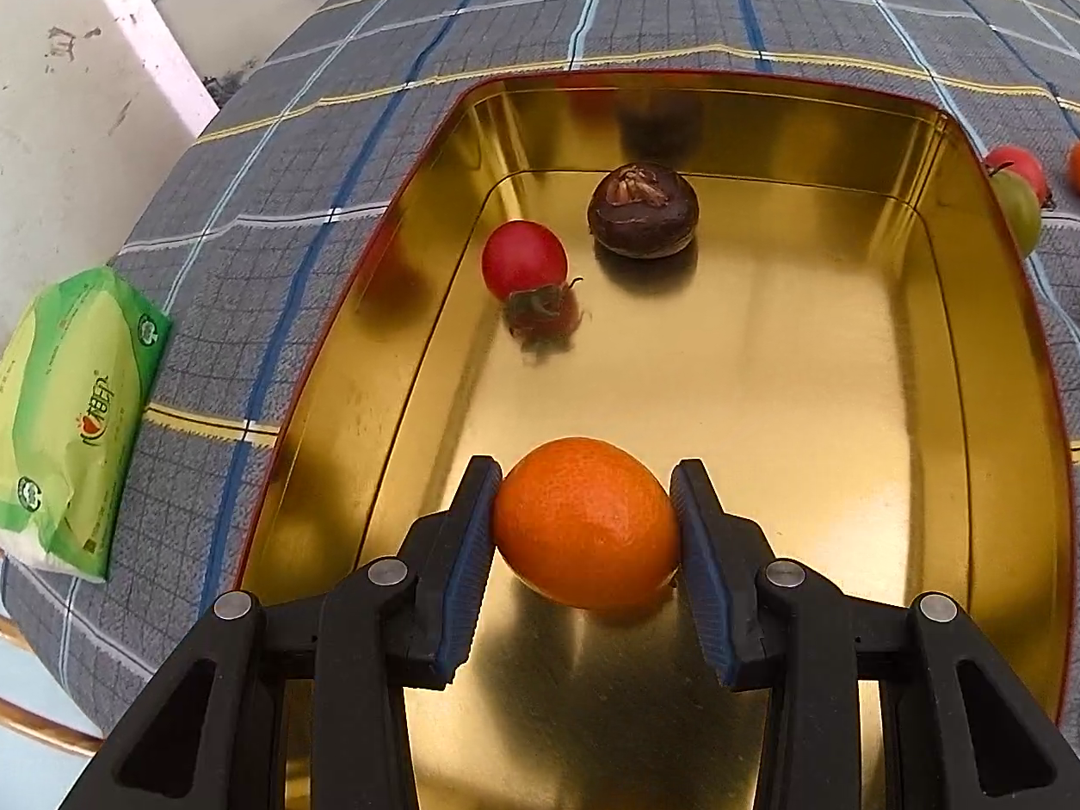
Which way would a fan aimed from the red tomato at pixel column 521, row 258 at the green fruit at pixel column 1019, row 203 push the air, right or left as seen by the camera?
right
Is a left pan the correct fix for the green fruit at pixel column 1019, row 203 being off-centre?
no
